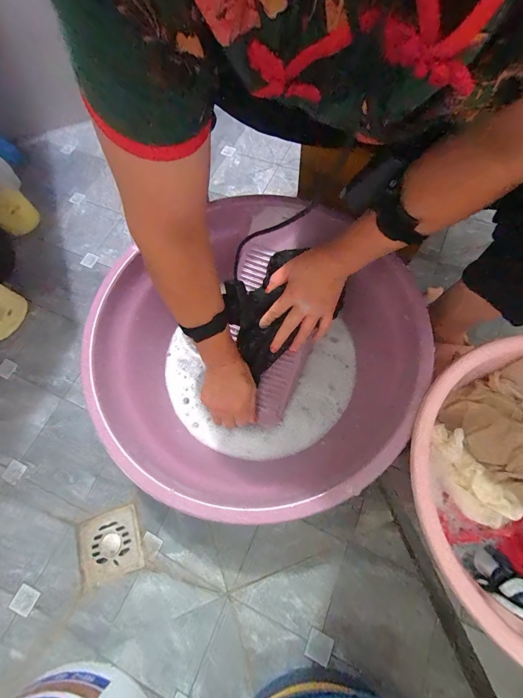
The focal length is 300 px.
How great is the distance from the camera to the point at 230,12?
164 mm

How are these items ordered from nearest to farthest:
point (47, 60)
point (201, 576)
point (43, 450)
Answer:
point (201, 576)
point (43, 450)
point (47, 60)

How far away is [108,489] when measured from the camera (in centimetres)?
52.8

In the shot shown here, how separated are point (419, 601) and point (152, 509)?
16.90 inches

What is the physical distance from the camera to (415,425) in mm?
369

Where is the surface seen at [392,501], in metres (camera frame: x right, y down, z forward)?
(0.216, 0.251, 0.498)

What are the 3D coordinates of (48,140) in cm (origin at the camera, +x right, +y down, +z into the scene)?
(-60.7, -59.3, 86.3)

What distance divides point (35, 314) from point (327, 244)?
0.634 meters

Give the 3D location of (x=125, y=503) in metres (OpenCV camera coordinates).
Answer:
(-0.235, 0.267, 0.522)

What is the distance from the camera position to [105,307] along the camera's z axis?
0.460m

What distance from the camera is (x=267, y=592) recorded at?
1.520ft

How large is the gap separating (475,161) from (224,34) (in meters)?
0.234

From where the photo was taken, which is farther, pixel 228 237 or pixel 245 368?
pixel 228 237

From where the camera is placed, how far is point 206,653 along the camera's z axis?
441 millimetres

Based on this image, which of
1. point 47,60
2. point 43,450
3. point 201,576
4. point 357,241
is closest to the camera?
point 357,241

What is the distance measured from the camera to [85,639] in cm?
45.4

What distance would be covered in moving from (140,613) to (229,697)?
0.548 ft

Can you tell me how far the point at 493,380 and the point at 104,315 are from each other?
56.6cm

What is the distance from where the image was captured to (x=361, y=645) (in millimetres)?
426

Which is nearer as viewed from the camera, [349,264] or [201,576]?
[349,264]

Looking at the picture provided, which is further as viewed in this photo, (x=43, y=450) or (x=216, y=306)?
(x=43, y=450)

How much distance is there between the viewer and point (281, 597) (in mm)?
459

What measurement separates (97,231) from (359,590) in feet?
2.918
